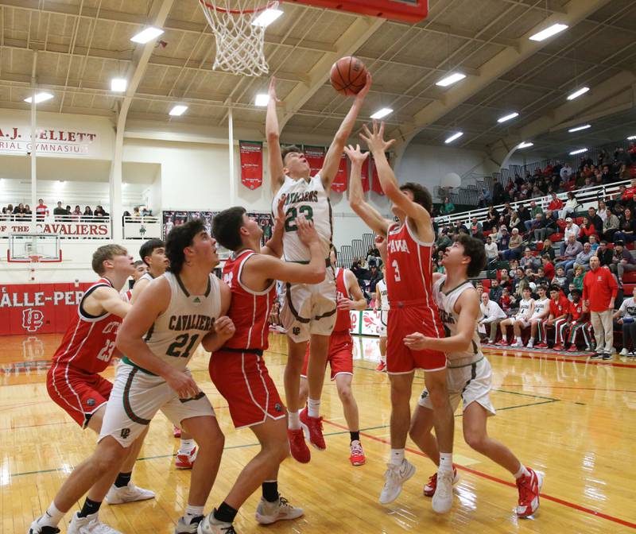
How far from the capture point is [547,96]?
76.4 feet

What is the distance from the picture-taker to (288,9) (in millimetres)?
15906

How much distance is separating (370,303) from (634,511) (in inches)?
606

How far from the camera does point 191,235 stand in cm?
322

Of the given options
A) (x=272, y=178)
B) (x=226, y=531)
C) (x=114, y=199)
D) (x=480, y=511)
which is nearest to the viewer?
(x=226, y=531)

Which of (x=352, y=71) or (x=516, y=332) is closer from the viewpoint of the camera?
(x=352, y=71)

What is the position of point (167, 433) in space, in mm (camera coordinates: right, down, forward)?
(-1599, 1768, 6141)

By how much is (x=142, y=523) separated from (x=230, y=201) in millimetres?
20070

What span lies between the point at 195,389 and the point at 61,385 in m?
1.23

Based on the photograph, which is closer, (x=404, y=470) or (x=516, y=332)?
(x=404, y=470)

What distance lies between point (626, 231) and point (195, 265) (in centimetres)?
1389

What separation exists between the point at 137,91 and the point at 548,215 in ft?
47.5

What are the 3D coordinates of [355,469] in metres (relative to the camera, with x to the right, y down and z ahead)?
(0.31, 1.64, 4.70)

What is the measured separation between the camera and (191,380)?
3139 millimetres

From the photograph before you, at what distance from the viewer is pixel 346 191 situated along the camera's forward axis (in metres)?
26.4

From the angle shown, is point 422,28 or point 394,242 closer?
point 394,242

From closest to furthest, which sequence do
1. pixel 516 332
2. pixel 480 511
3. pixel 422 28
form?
pixel 480 511 < pixel 516 332 < pixel 422 28

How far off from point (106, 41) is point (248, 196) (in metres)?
8.67

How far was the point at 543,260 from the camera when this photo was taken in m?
14.7

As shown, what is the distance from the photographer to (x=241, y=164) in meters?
24.2

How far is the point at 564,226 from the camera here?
656 inches

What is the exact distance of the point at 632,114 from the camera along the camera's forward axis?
23.8 m

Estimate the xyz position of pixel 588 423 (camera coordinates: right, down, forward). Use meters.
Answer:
(2.79, 1.62, 5.97)
